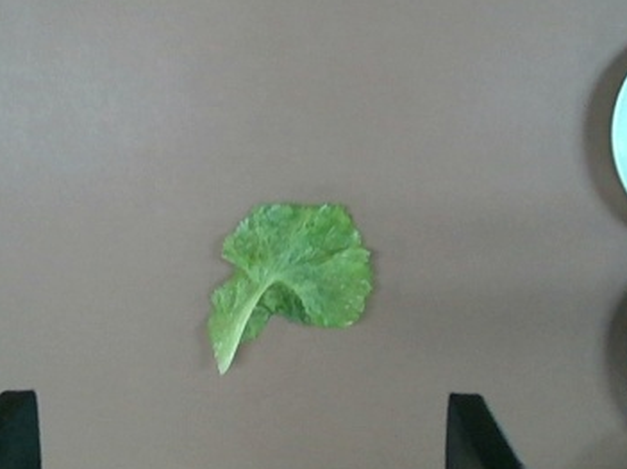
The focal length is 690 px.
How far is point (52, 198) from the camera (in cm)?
61.2
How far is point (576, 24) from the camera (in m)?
0.615
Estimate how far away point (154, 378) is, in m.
0.619
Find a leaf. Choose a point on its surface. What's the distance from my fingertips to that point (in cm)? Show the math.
Where the fingertips would meet: at (242, 433), depth ≈ 16.4 cm
Leaf: at (302, 261), depth ≈ 60.4 cm
Ahead = object depth - fingertip depth = 60.4 - 16.4 = 44.0 cm
Right of the fingertips ≈ 2.5 cm
Down from the fingertips ≈ 1.6 cm
Total distance = √(ahead² + right² + down²) = √(44.0² + 2.5² + 1.6²) = 44.1 cm
